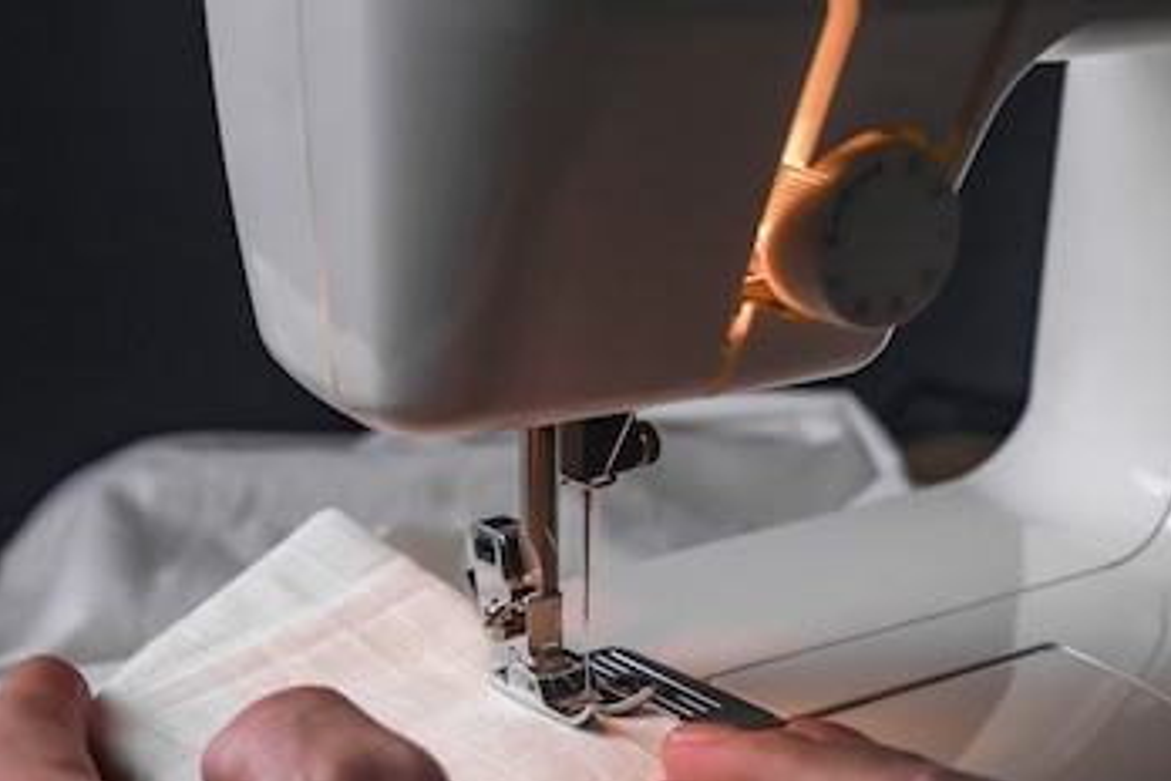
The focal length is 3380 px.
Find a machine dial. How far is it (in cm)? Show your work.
Pixel: (863, 233)
Opposite edges: (782, 301), (940, 163)
Span in the image = sqrt((940 - 782)^2 + (301 - 163)^2) = 210 px
Actual span ≈ 3.5 cm
Distance from the camera = focal length * actual span / span in the image = 3380 * 3.5 / 210 = 56.3 cm
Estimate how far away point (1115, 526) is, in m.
0.739
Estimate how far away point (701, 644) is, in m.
0.658
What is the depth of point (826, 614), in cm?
67.9
